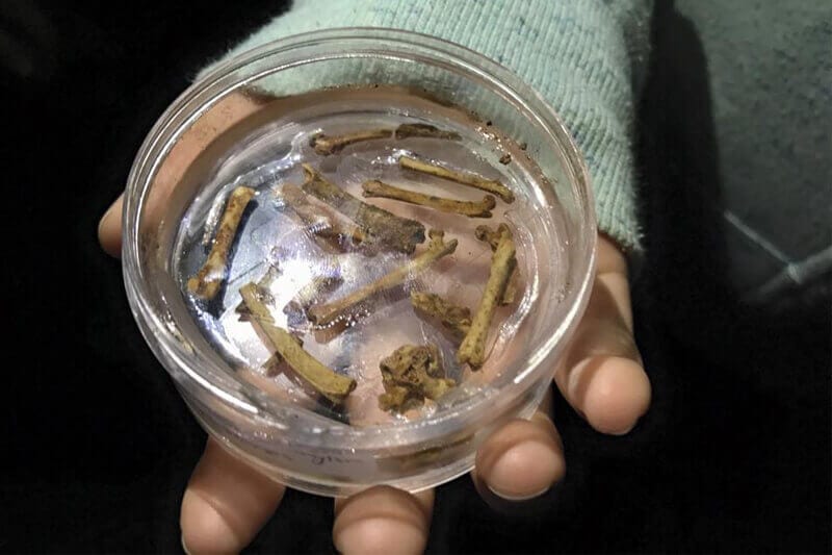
Q1. From this vantage point, how far off is the clear plastic container?
A1. ~24 centimeters

Q2. Is the broken bone shard @ (384, 281) or the spot at pixel (649, 135) the nearer one?
A2. the broken bone shard @ (384, 281)

Q3. in the picture how much farther away the spot at pixel (804, 133) is than the spot at pixel (374, 159)
A3. ~5 centimeters

Q4. Camera-to-spot at pixel (804, 195) range?
A4. ~31 centimeters

Q5. Find the distance between the clear plastic container @ (281, 246) and the broken bone shard @ (384, 281).
A5. ~2 centimeters

